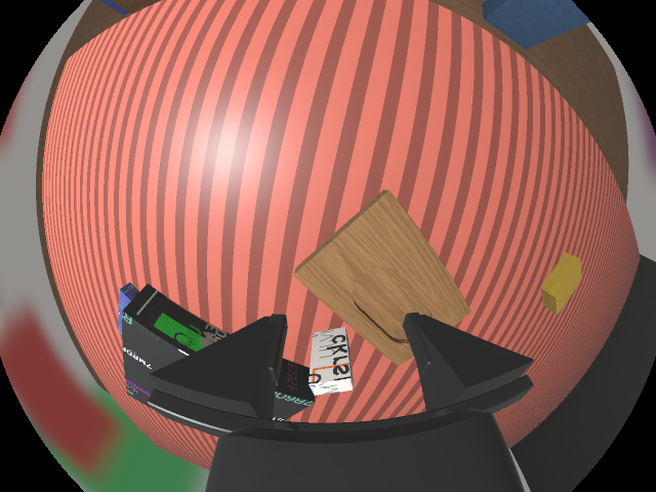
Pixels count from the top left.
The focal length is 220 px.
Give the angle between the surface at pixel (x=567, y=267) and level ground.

89°.

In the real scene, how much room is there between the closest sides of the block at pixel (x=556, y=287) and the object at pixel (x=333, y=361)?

21.9 cm.

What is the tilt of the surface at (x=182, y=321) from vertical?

0°.

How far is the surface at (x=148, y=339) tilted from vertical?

81°.

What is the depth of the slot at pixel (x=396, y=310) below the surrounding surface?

0.5 cm.

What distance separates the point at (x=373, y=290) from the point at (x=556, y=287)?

21.1 cm.

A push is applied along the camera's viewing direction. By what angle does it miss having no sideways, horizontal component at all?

17°.

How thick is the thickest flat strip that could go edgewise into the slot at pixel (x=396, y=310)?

3.6 cm.

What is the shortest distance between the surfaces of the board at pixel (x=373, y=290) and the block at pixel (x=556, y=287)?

11.9 cm.

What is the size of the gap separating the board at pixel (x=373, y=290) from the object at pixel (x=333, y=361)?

0.8 cm.

